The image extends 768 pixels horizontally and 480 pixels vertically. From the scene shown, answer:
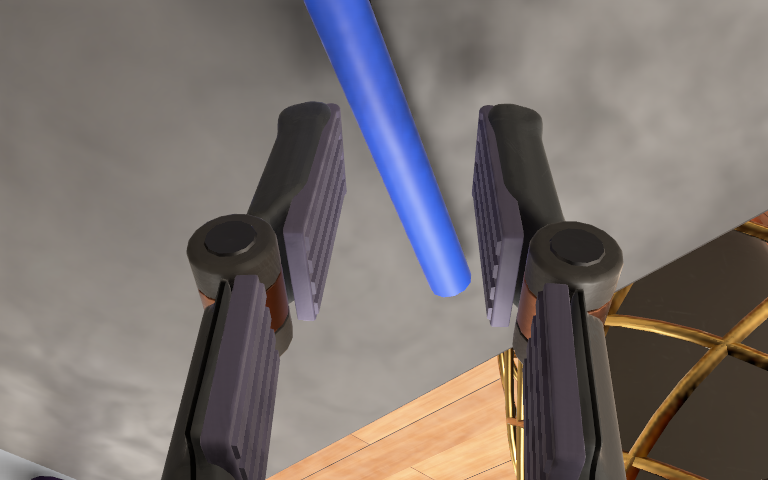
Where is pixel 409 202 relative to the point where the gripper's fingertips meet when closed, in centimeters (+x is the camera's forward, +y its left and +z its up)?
(3.8, -0.2, -0.1)

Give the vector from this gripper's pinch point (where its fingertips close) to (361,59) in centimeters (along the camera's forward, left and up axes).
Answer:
(1.1, 1.0, 3.1)

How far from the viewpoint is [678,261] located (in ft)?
2.27

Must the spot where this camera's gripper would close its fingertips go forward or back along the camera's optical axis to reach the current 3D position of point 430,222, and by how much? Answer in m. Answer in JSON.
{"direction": "forward", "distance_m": 0.043}

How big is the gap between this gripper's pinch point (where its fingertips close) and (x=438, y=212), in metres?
0.04

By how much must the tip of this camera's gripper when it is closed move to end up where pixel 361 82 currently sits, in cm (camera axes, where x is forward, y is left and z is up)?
(1.5, 1.0, 2.6)

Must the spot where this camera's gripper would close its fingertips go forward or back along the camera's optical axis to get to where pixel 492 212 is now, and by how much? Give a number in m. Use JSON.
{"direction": "back", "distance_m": 0.022}

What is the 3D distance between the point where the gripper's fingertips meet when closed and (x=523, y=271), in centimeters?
3.3

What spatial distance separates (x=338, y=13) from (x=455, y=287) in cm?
9.2

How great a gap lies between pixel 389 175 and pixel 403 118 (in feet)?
0.06

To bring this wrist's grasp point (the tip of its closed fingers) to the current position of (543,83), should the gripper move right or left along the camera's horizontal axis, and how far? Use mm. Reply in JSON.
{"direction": "right", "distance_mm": 36}

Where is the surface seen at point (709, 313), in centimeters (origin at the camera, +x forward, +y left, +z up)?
(63.4, -32.9, -7.4)

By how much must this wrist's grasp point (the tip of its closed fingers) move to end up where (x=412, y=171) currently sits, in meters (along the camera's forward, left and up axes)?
(0.032, -0.003, 0.007)

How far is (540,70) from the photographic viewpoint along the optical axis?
0.527ft

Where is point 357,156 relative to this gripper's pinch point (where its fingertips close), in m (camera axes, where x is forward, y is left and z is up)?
(0.045, 0.013, 0.013)

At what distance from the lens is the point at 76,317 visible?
0.777 ft

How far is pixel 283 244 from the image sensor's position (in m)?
0.12

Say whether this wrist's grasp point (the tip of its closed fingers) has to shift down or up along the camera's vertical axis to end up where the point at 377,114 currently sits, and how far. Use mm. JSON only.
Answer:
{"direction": "up", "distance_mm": 20}

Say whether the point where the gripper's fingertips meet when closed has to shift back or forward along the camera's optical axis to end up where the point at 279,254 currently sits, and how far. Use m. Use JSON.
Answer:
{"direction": "back", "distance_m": 0.027}
